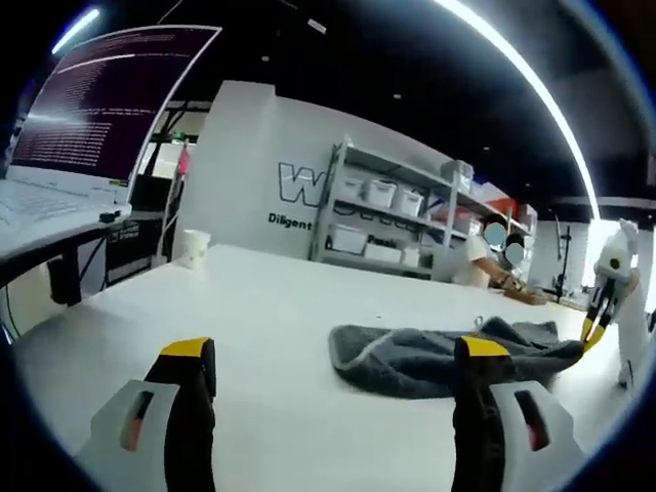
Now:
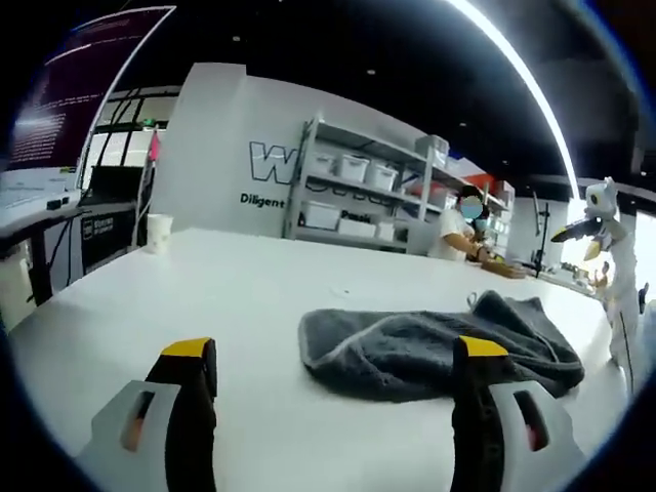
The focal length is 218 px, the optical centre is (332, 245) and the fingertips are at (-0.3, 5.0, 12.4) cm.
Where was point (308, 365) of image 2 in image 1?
[338, 368]
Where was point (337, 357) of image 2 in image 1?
[363, 361]
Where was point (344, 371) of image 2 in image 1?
[369, 372]
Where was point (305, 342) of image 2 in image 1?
[335, 350]
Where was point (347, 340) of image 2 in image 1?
[368, 347]
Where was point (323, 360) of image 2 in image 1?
[351, 363]
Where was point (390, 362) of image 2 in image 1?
[404, 364]
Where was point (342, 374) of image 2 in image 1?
[367, 375]
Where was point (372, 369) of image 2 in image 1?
[391, 371]
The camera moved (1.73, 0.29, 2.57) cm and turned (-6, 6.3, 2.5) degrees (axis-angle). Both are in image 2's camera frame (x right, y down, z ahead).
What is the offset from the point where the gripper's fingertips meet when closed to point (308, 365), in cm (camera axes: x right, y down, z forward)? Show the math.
In image 1: (338, 368)
Lens distortion: too large to triangulate
Depth by eye ~ 17.5 cm
Right of the camera ~ -2.2 cm
Down from the camera ~ 10.8 cm
Offset = (right, down, depth) - fingertips = (-2.2, 10.8, 17.5) - (-0.3, 5.0, 12.4) = (-1.9, 5.8, 5.1) cm
Would closing now pinch that exact spot? no
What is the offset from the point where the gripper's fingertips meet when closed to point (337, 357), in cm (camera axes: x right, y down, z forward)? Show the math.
In image 1: (363, 361)
Lens distortion: too large to triangulate
Depth by eye ~ 16.2 cm
Right of the camera ~ 0.4 cm
Down from the camera ~ 9.1 cm
Offset = (right, down, depth) - fingertips = (0.4, 9.1, 16.2) - (-0.3, 5.0, 12.4) = (0.7, 4.1, 3.8) cm
Would closing now pinch that exact spot? no
